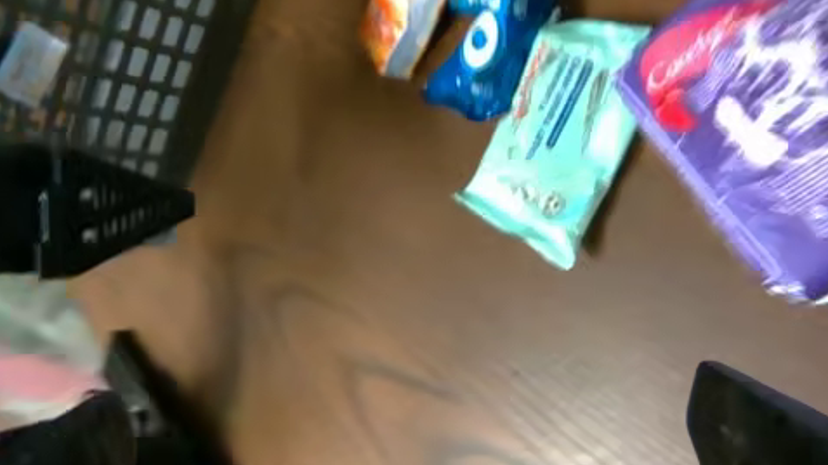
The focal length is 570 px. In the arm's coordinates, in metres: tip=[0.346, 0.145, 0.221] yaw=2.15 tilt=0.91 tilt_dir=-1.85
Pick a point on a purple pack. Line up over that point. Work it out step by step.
Purple pack: pixel (787, 84)
Going straight down, the gripper lands at: (703, 372)
Offset right in the image ≈ 0.051 m
Offset up in the image ≈ 0.104 m
Image right, in the arm's axes = (cos(yaw), sin(yaw)) = (cos(2.15), sin(2.15)) = (-0.547, 0.837)
Image up, in the arm's axes = (-sin(yaw), cos(yaw)) = (-0.837, -0.547)
Move = offset right × image right + offset up × image up = 0.051 × (-0.547, 0.837) + 0.104 × (-0.837, -0.547) = (-0.115, -0.014) m
Target = tip + move = (0.346, 0.145) + (-0.115, -0.014) = (0.231, 0.131) m
Distance to move = √((-0.115)² + (-0.014)²) = 0.116 m
Lined up already (within 0.02 m)? 0.116 ≥ 0.02, so no
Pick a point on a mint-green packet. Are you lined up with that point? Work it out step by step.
Mint-green packet: pixel (535, 189)
Going straight down, the gripper lands at: (703, 372)
Offset right in the image ≈ -0.066 m
Offset up in the image ≈ 0.092 m
Image right, in the arm's axes = (cos(yaw), sin(yaw)) = (cos(2.15), sin(2.15)) = (-0.547, 0.837)
Image up, in the arm's axes = (-sin(yaw), cos(yaw)) = (-0.837, -0.547)
Move = offset right × image right + offset up × image up = -0.066 × (-0.547, 0.837) + 0.092 × (-0.837, -0.547) = (-0.041, -0.106) m
Target = tip + move = (0.346, 0.145) + (-0.041, -0.106) = (0.305, 0.039) m
Distance to move = √((-0.041)² + (-0.106)²) = 0.114 m
Lined up (within 0.02 m)? 0.114 ≥ 0.02, so no
